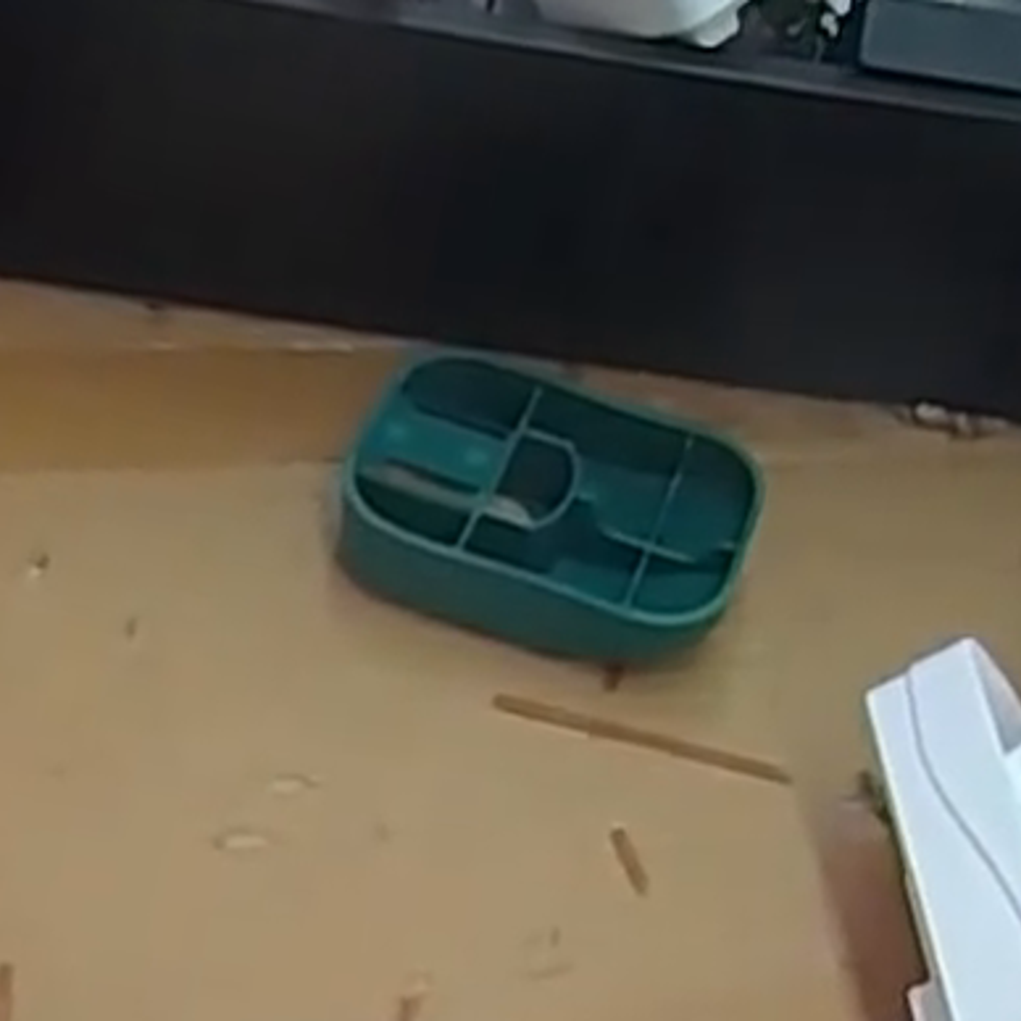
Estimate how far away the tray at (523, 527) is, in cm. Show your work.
Endpoints: (350, 445), (737, 580)
Real size ≈ 9.7 cm
Apparent size = √((737 - 350)² + (580 - 445)²) = 410 px
Focal length ≈ 1920 px
Distance = focal length · real size / apparent size = 1920 · 9.7 / 410 = 45.4 cm
